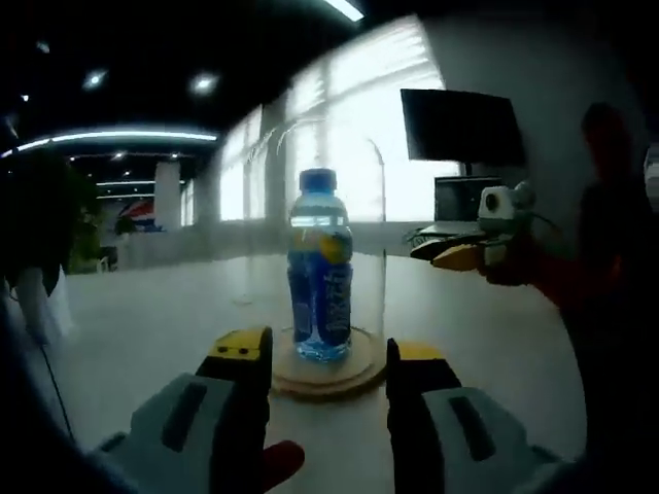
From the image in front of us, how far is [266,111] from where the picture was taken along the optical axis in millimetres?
2631

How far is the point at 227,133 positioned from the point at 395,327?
452.9 centimetres

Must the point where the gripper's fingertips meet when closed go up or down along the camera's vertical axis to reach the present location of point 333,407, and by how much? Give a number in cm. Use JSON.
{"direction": "down", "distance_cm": 10.8}

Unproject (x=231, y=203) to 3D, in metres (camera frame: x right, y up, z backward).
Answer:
(-1.757, 0.589, -3.422)

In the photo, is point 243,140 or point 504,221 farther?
point 243,140

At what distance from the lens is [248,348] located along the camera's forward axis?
2.89 inches

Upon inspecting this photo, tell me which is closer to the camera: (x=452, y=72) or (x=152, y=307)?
(x=152, y=307)

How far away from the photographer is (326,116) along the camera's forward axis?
1870mm

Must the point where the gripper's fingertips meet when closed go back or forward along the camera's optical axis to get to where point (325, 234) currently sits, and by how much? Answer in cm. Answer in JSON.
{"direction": "forward", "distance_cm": 8.0}

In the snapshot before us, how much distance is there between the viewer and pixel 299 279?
0.212 m

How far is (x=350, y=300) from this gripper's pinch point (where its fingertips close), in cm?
10.5

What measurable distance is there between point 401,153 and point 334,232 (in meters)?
1.426

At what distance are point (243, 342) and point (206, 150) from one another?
5.375m

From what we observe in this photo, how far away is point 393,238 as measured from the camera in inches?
58.63

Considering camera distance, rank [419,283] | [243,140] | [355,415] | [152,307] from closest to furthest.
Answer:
[355,415] < [152,307] < [419,283] < [243,140]

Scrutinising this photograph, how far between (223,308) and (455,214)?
1.026m

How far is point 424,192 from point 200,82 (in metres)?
3.021

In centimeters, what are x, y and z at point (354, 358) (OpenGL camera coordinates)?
(2.5, -14.0, -22.2)

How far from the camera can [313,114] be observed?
6.559ft

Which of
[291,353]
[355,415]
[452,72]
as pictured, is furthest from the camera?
[452,72]

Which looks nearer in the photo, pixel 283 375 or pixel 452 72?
pixel 283 375

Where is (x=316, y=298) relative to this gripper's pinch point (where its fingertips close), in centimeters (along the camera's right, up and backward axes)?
(-1.4, -1.0, -8.3)

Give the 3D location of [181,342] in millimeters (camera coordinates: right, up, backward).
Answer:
(-228, -158, -240)

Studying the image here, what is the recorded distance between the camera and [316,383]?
18.0 centimetres

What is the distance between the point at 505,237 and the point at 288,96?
2814mm

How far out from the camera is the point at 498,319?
0.272 metres

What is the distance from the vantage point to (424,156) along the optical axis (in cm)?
85.5
